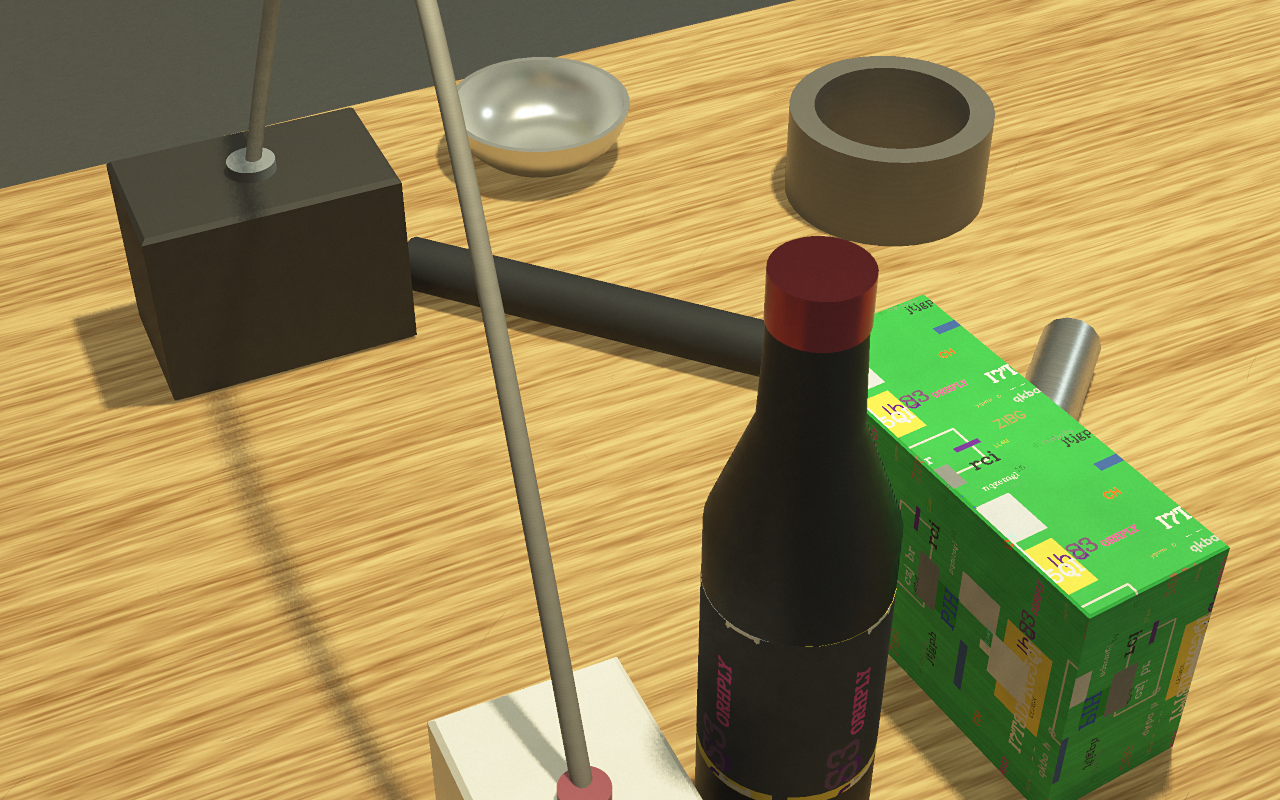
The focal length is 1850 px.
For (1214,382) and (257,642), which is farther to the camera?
(1214,382)

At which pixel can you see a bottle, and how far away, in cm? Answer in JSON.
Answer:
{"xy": [800, 551], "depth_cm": 52.6}

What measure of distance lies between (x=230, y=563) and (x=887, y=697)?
263 millimetres

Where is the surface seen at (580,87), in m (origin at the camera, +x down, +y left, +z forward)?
(-0.165, 0.031, 0.975)

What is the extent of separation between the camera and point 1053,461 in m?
0.627

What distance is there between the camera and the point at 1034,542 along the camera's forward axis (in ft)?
1.960

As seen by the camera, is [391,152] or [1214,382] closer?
[1214,382]

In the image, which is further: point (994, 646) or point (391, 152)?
point (391, 152)

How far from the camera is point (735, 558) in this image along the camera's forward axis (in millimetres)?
536

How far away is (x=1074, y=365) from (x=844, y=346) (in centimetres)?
32.3

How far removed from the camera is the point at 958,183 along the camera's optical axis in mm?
886

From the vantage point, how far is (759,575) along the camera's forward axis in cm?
53.2

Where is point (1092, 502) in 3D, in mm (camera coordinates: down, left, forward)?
(34, -150, 612)

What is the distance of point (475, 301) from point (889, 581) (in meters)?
0.351

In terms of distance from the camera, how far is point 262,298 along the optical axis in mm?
794

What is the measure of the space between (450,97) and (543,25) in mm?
1788

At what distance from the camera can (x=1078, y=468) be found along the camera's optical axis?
2.049ft

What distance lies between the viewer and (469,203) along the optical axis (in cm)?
56.4
